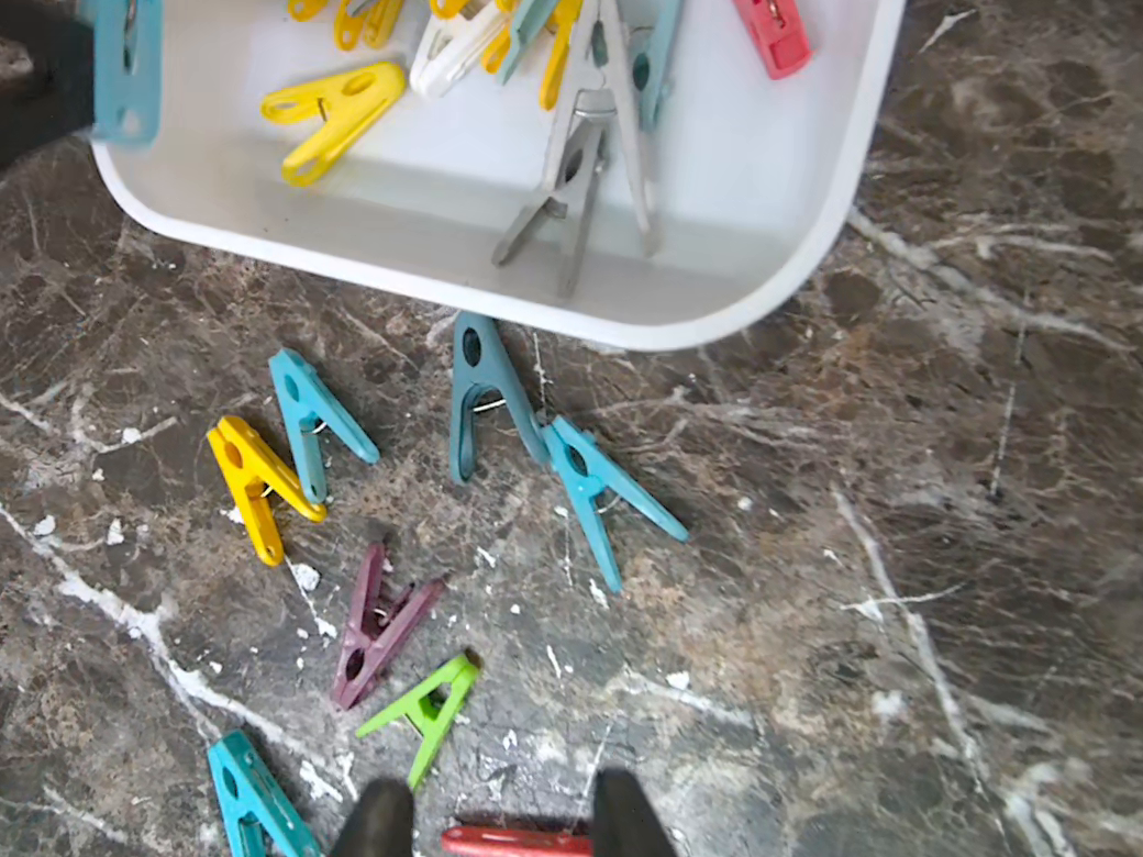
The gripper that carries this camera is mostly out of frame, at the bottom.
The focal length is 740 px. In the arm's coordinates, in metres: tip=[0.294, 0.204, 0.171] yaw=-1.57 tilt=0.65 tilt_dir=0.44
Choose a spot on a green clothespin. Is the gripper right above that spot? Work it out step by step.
Green clothespin: pixel (424, 713)
Going straight down, the gripper lands at: (649, 616)
Error right in the picture: about -0.077 m
Error up in the picture: about -0.034 m
Picture right, in the arm's axes = (cos(yaw), sin(yaw)) = (cos(-1.57), sin(-1.57)) = (0.001, -1.000)
Picture up, in the arm's axes = (-sin(yaw), cos(yaw)) = (1.000, 0.001)
Move = error right * picture right + error up * picture up = -0.077 * (0.001, -1.000) + (-0.034) * (1.000, 0.001) = (-0.034, 0.077) m
Goal = tip + move = (0.294, 0.204) + (-0.034, 0.077) = (0.260, 0.281) m
Distance to move = sqrt((-0.034)^2 + 0.077^2) = 0.084 m
Lined up (within 0.02 m)? 0.084 >= 0.02, so no
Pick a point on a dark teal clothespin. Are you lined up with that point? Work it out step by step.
Dark teal clothespin: pixel (314, 411)
Going straight down, the gripper lands at: (649, 616)
Error right in the picture: about -0.121 m
Error up in the picture: about 0.065 m
Picture right, in the arm's axes = (cos(yaw), sin(yaw)) = (cos(-1.57), sin(-1.57)) = (0.001, -1.000)
Picture up, in the arm's axes = (-sin(yaw), cos(yaw)) = (1.000, 0.001)
Move = error right * picture right + error up * picture up = -0.121 * (0.001, -1.000) + 0.065 * (1.000, 0.001) = (0.065, 0.121) m
Goal = tip + move = (0.294, 0.204) + (0.065, 0.121) = (0.359, 0.325) m
Distance to move = sqrt(0.065^2 + 0.121^2) = 0.137 m
Lined up (within 0.02 m)? 0.137 >= 0.02, so no
